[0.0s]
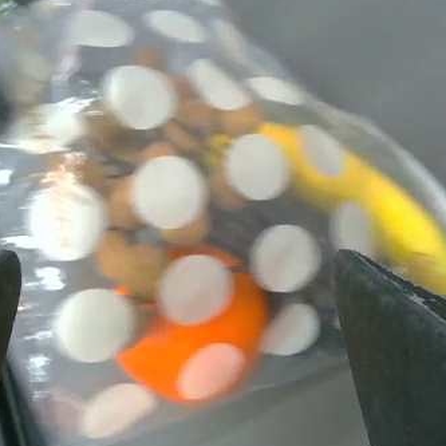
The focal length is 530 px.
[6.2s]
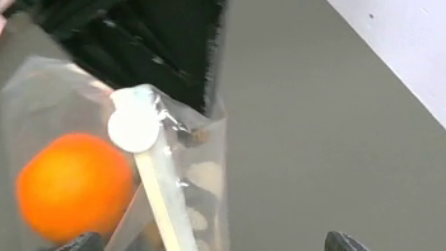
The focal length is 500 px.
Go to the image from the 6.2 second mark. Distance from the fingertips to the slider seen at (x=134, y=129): 5.4 cm.
